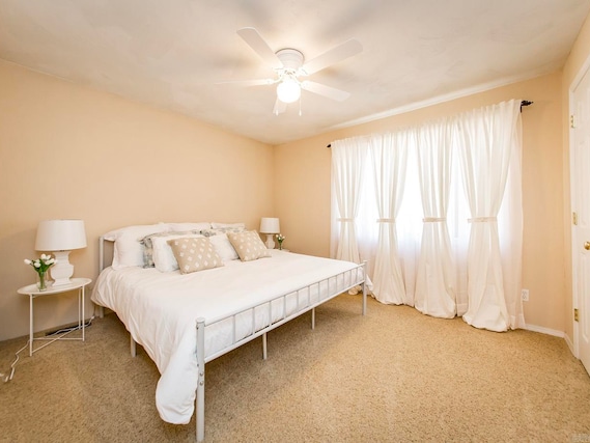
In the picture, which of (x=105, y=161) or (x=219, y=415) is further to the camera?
(x=105, y=161)

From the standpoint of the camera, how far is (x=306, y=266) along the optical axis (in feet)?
9.06

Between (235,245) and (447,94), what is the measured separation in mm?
3086

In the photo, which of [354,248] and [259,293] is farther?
[354,248]

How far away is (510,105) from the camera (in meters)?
2.60

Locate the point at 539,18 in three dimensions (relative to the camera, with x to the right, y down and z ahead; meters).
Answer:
(1.74, -1.45, 1.83)

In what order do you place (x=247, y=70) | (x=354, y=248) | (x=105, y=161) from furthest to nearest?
(x=354, y=248), (x=105, y=161), (x=247, y=70)

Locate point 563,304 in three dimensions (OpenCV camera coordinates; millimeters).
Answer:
(2582, 800, 2482)

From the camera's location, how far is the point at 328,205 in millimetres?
4190

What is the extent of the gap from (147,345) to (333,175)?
3.23 m

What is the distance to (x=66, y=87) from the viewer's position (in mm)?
2549

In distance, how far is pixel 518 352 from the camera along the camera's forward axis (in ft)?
7.29

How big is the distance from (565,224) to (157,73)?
415 centimetres

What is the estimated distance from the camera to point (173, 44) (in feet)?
6.58

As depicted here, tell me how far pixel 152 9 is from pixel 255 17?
70 cm

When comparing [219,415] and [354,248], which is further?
[354,248]

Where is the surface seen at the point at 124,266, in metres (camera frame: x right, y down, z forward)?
(-1.80, 0.47, 2.58)

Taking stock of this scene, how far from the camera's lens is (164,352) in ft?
4.73

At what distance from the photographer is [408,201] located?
336cm

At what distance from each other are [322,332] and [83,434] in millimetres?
1893

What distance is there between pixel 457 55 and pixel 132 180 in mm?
3653

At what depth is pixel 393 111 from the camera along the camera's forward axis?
3.39m

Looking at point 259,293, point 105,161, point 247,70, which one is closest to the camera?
point 259,293
